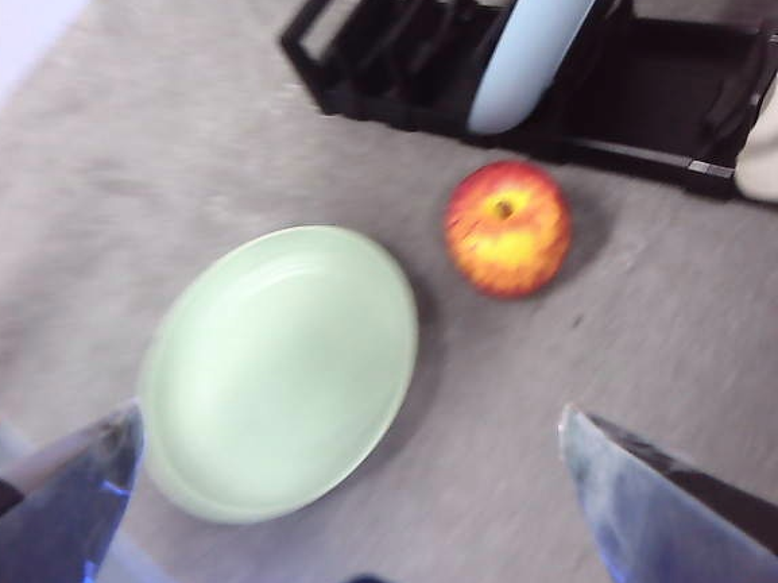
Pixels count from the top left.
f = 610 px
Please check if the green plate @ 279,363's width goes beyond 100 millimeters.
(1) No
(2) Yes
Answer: 2
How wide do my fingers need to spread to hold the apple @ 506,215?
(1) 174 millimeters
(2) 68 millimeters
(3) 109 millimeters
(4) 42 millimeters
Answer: 2
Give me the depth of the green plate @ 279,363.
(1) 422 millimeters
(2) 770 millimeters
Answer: 1
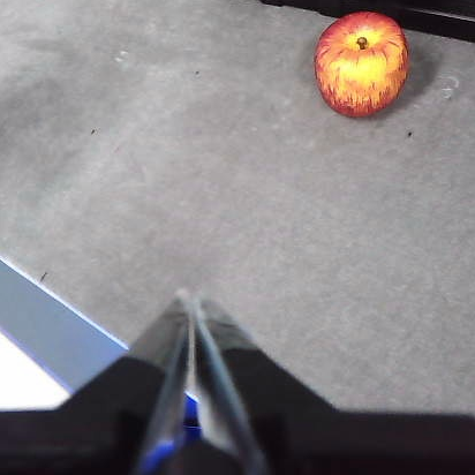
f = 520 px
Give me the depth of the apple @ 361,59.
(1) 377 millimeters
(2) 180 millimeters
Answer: 1
